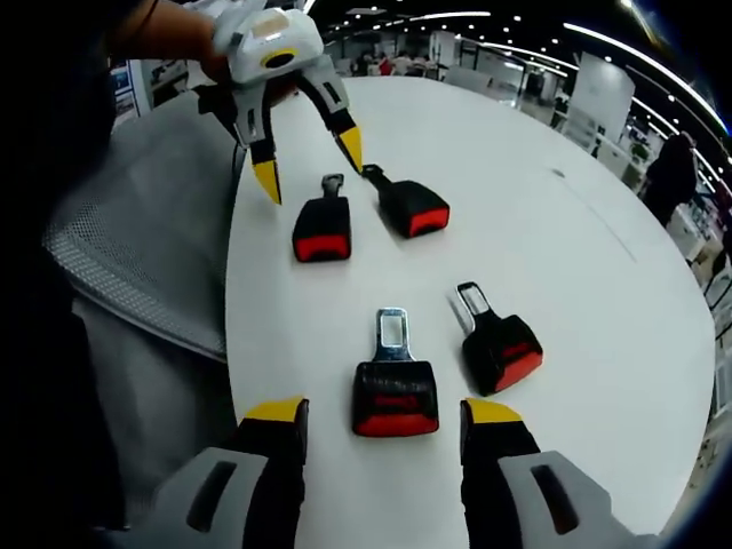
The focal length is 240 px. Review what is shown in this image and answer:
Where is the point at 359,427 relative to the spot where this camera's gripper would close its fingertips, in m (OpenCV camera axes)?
(-0.012, 0.024, 0.002)

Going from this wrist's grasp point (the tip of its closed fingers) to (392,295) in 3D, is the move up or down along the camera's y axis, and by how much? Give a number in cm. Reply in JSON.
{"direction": "up", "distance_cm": 5.1}

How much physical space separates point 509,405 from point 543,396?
3.6 centimetres

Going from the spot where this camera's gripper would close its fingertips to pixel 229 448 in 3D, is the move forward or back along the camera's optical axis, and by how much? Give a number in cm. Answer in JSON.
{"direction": "back", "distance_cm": 7.0}

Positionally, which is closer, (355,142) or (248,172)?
(355,142)

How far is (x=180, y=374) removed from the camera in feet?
0.457

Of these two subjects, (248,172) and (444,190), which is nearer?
(444,190)

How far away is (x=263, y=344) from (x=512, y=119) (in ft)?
3.481

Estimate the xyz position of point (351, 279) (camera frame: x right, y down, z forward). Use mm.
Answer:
(-19, -3, 211)

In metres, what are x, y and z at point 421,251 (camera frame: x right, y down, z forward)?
(0.046, -0.031, 0.232)

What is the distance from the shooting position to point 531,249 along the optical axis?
240mm

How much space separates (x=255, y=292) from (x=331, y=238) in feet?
0.275

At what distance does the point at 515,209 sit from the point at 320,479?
0.365 metres

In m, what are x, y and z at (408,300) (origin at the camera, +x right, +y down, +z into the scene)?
(0.029, 0.014, 0.199)

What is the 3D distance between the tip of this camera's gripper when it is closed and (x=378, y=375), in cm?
1.4

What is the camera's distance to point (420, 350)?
0.174 metres

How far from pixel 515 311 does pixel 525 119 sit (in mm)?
1068

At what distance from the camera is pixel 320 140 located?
0.406 m

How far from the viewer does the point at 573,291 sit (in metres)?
0.207

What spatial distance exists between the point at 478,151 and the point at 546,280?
1.042ft

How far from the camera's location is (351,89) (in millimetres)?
808

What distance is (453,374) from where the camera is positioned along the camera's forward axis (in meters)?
0.162

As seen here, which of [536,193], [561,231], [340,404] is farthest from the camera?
[536,193]

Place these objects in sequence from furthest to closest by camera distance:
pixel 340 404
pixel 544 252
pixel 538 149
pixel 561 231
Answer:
pixel 538 149
pixel 561 231
pixel 544 252
pixel 340 404

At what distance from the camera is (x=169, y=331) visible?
0.426ft

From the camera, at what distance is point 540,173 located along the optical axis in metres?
0.377

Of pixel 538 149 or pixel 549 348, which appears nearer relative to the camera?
pixel 549 348
